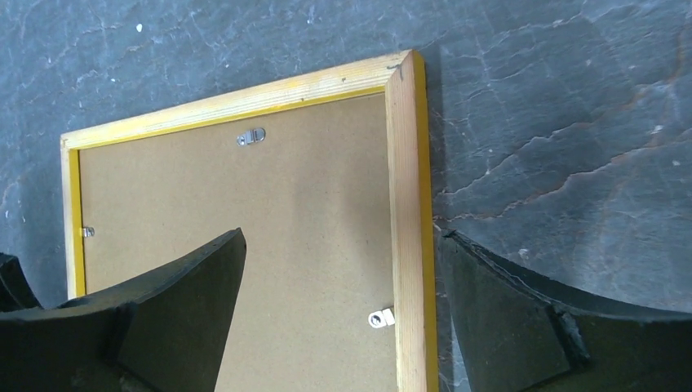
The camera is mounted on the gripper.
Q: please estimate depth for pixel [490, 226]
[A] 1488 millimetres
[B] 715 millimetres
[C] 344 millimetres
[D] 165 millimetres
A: [D]
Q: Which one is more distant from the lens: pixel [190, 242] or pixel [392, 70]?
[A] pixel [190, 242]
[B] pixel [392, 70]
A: [A]
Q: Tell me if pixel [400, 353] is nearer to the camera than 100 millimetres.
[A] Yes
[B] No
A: [B]
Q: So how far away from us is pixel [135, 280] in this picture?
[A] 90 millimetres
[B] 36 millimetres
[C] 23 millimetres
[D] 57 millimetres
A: [A]
